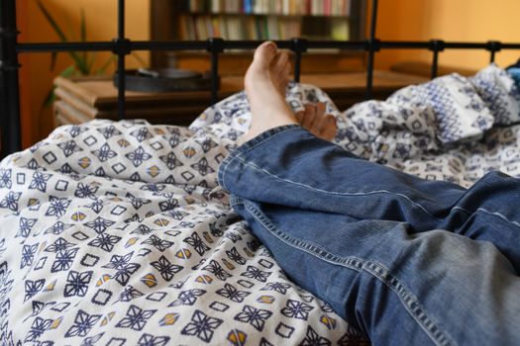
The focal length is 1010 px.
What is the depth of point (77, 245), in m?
2.161
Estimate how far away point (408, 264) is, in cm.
197.7
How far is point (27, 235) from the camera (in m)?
2.256
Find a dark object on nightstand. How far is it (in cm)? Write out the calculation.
Location: (165, 80)
Edges: (114, 79), (210, 81)
Apparent size = sqrt((210 - 114)**2 + (81 - 79)**2) = 96 px
Actual size ~ 31.0 cm
Distance = focal length * actual size / apparent size = 1010 * 31.0 / 96 = 326.1 cm
